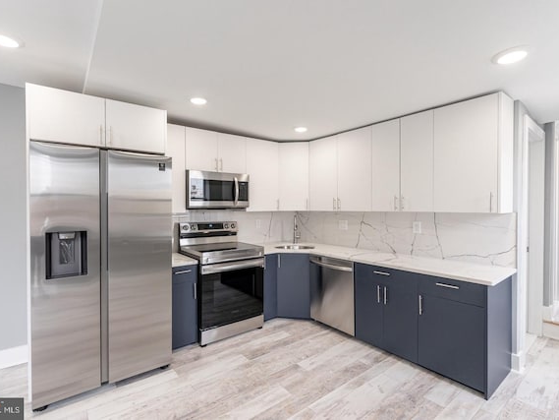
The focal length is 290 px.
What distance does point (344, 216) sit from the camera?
399 cm

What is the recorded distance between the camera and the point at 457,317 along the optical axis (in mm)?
2315

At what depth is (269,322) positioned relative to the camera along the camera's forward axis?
3.58 meters

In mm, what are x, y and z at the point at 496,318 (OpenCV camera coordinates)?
(1660, 828, 2289)

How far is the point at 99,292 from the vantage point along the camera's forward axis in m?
2.16

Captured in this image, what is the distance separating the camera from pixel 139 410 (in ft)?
6.55

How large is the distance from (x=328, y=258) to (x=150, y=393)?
209 centimetres

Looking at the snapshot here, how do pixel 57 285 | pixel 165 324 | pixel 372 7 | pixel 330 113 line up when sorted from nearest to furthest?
pixel 372 7
pixel 57 285
pixel 165 324
pixel 330 113

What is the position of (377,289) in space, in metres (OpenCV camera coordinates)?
(0.95, 0.77, 2.86)

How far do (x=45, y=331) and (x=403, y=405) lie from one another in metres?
2.57

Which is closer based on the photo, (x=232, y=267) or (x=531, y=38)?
(x=531, y=38)

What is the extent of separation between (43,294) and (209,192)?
5.58 feet

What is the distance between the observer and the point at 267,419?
1.96 m

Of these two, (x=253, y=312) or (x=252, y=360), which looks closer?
(x=252, y=360)

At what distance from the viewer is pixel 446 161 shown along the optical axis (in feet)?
8.77

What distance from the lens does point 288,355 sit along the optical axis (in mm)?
2783

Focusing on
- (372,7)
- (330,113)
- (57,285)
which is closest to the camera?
(372,7)

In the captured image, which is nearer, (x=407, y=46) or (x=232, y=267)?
(x=407, y=46)

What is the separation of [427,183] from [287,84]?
5.31 feet

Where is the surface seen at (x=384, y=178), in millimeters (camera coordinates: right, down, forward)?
(1124, -337, 3168)

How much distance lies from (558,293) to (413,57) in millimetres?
3832

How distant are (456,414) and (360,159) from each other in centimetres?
243

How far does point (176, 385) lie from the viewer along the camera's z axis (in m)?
2.30
